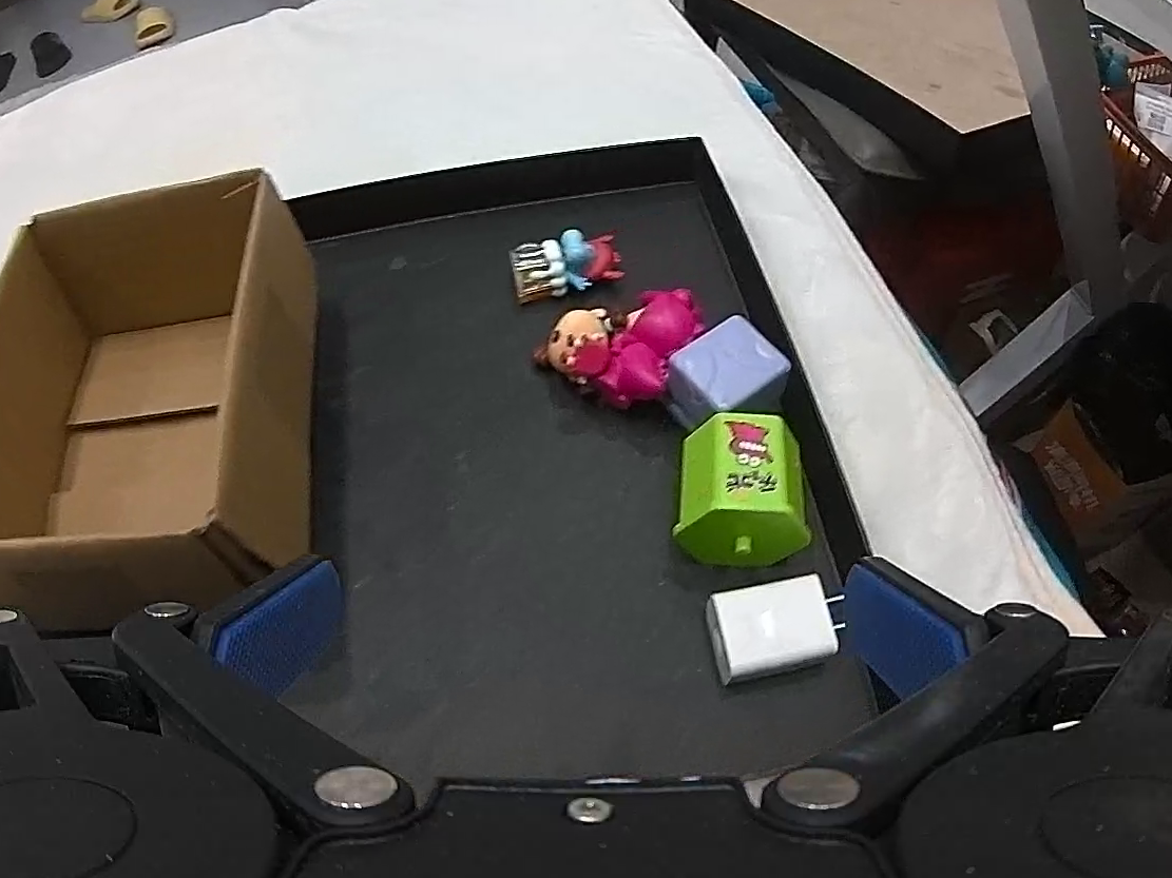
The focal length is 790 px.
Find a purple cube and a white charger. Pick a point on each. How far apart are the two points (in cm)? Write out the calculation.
Purple cube: pixel (728, 373), depth ~ 34.3 cm
White charger: pixel (768, 626), depth ~ 29.9 cm
Offset in the image plane ~ 10.2 cm
Depth offset = 34.3 - 29.9 = 4.4 cm
Straight-line distance = sqrt(offset in the image plane**2 + depth offset**2) = sqrt(10.2**2 + 4.4**2) = 11.1 cm
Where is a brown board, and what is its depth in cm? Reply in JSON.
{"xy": [884, 25], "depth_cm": 67.7}
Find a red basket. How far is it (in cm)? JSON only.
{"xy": [1169, 173], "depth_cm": 42.1}
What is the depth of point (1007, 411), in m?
0.688
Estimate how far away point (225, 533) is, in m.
0.248
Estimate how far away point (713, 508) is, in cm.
29.9
